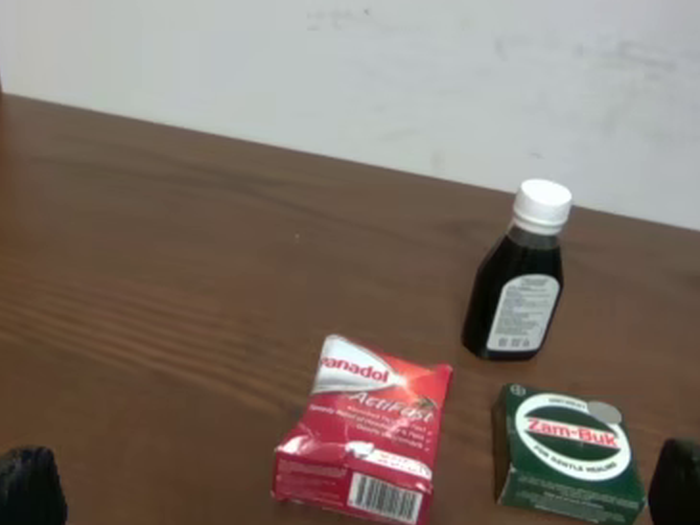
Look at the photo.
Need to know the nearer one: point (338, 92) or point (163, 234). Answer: Point (163, 234).
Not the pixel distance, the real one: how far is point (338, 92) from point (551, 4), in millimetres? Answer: 205 mm.
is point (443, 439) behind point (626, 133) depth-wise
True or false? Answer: False.
